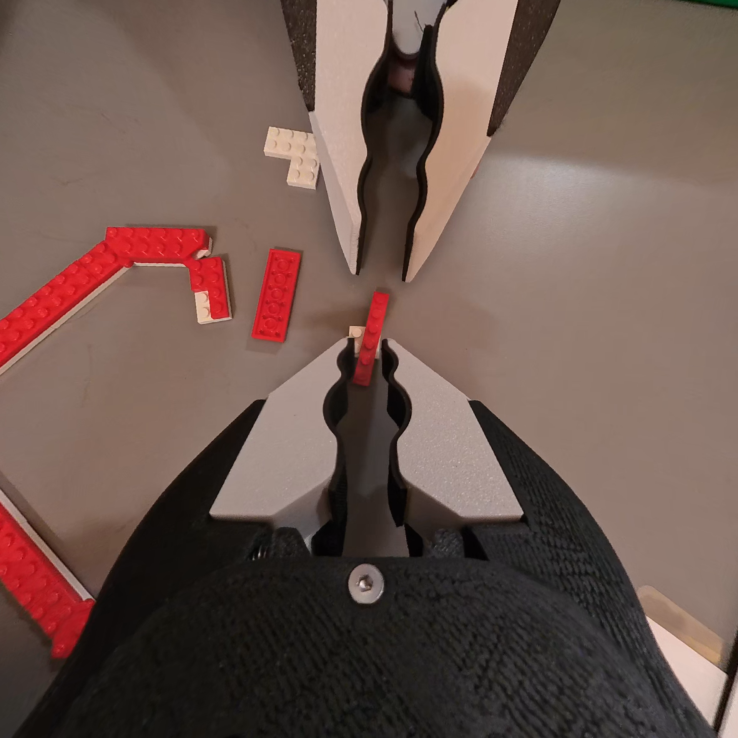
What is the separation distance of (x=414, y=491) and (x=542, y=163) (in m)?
0.205

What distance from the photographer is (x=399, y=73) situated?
0.490 feet

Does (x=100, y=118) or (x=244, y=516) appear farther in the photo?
(x=100, y=118)

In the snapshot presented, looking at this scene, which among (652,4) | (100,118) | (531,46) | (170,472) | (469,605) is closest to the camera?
(469,605)

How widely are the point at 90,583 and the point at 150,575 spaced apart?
13.5 cm

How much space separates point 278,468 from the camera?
2.93 inches

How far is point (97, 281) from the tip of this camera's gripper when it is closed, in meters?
0.138

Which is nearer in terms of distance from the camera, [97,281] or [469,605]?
[469,605]

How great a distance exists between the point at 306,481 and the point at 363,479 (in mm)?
85

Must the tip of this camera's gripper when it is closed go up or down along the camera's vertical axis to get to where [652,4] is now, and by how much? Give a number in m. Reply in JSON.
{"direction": "up", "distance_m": 0.222}

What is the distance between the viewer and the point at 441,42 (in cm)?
10.8

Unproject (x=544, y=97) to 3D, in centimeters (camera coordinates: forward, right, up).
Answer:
(18.7, 10.6, 16.4)

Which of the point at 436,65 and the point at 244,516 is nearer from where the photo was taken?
the point at 244,516

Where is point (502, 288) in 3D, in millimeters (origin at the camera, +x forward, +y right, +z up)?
(168, 72, 44)

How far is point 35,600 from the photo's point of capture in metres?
0.132

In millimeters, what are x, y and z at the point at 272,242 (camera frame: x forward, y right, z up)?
(168, -52, 68)

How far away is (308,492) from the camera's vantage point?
6.8cm

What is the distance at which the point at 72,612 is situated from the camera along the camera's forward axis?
13.1 centimetres

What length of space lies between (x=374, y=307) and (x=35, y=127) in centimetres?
21.7

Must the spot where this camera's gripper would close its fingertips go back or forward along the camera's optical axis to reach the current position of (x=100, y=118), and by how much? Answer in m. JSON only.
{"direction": "forward", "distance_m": 0.023}

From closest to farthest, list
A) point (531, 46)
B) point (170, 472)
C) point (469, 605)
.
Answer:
point (469, 605)
point (531, 46)
point (170, 472)

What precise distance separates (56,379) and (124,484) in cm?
6.3

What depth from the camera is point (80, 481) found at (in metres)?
0.146

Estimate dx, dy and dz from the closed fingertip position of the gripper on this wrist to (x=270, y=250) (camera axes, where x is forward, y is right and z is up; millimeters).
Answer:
(8, -51, 48)

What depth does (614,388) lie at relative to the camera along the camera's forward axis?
0.161 m

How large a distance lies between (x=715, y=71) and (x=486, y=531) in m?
0.319

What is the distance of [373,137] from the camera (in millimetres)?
179
